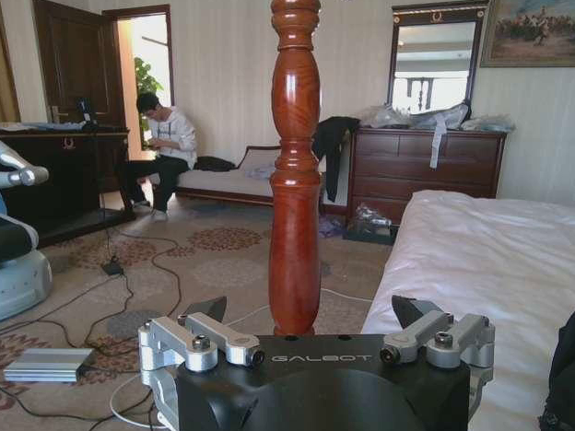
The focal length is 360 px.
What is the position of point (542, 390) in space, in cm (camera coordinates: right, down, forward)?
(29.9, 20.5, 41.7)

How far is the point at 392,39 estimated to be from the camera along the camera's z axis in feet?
10.634

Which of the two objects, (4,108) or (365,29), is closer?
(365,29)

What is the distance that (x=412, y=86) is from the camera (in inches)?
127.37

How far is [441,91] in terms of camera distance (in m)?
3.166

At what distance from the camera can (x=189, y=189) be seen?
3587 mm

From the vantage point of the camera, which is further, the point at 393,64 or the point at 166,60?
the point at 166,60

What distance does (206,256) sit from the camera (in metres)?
2.518

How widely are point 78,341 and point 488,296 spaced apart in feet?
5.188

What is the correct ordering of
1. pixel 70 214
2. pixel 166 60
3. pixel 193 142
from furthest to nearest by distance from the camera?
pixel 166 60 > pixel 193 142 > pixel 70 214

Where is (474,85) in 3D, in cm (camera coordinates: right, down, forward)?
(160.3, -111.9, 309.3)

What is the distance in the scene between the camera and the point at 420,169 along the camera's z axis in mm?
2950

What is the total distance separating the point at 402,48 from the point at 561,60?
4.044 ft

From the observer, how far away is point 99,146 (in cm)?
295.5

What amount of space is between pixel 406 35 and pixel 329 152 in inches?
53.01

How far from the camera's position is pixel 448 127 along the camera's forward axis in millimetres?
2836

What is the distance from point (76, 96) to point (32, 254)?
285.2 centimetres

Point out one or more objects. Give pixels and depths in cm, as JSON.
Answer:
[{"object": "silver box", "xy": [46, 363], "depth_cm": 131.0}]
